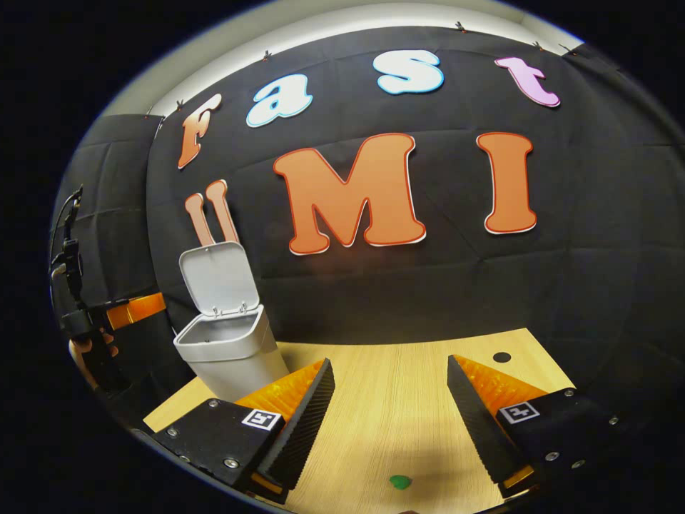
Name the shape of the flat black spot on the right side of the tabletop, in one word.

Round

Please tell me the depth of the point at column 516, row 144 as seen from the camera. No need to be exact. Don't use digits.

thirty-eight centimetres

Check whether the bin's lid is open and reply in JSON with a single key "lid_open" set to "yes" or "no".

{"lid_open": "yes"}

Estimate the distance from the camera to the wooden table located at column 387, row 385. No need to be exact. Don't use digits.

fifty-one centimetres

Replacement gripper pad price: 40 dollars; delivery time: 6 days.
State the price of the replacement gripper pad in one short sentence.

The replacement gripper pad costs 40 dollars.

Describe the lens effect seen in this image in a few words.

Strong fisheye distortion, dark corners

